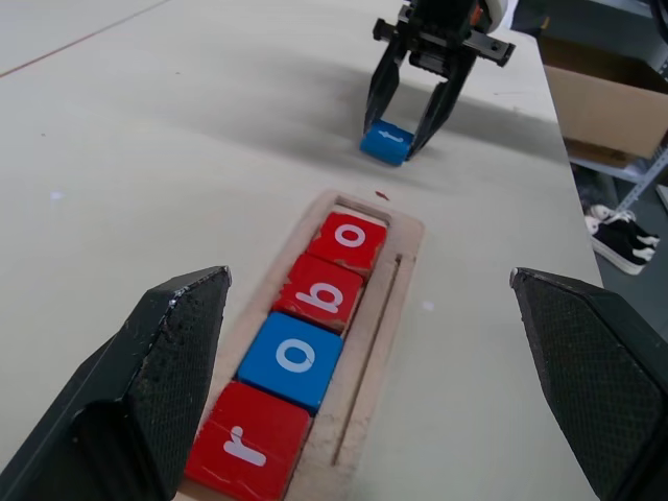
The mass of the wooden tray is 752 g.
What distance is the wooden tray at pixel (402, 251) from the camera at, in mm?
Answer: 209 mm.
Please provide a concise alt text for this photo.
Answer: Red and blue lettered blocks lie in a wooden tray on a pale table while another gripper holds a blue block beyond it.
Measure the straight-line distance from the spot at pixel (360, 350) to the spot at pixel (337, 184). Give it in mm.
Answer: 112 mm.
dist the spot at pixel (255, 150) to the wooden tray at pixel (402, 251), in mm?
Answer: 110 mm.
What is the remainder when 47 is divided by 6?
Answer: The remainder is 5.
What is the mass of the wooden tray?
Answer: The mass of the wooden tray is 752 g.
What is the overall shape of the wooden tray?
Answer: A long rectangle with rounded corners
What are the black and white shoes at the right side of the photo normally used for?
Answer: They are normally worn on the feet to protect them while walking.
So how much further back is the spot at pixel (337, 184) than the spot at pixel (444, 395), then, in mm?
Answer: 82 mm.
